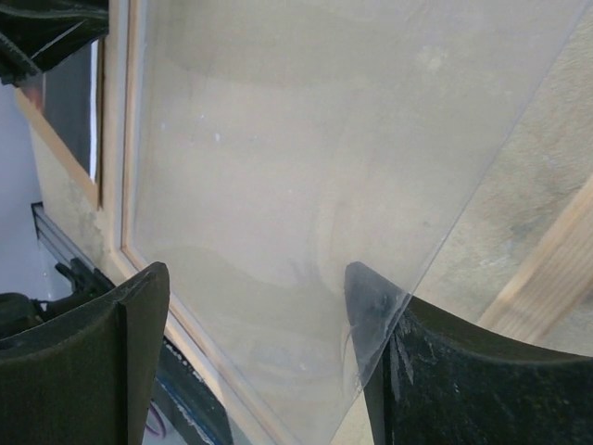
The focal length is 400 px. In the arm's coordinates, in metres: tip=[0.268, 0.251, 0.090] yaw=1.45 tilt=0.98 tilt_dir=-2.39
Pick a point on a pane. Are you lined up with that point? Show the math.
Pane: at (331, 108)
Spot straight below the gripper: (377, 226)
Offset right in the picture ≈ -0.032 m
Offset up in the picture ≈ 0.055 m
Picture right, in the arm's axes = (cos(yaw), sin(yaw)) = (cos(1.45), sin(1.45)) = (0.121, 0.993)
Picture up, in the arm's axes = (-sin(yaw), cos(yaw)) = (-0.993, 0.121)
Move = offset right · picture right + offset up · picture up = -0.032 · (0.121, 0.993) + 0.055 · (-0.993, 0.121) = (-0.058, -0.025) m
Target = tip + move = (0.268, 0.251) + (-0.058, -0.025) = (0.210, 0.226) m
Length of the move = √((-0.058)² + (-0.025)²) = 0.063 m
Lined up (within 0.02 m)? 0.063 ≥ 0.02, so no
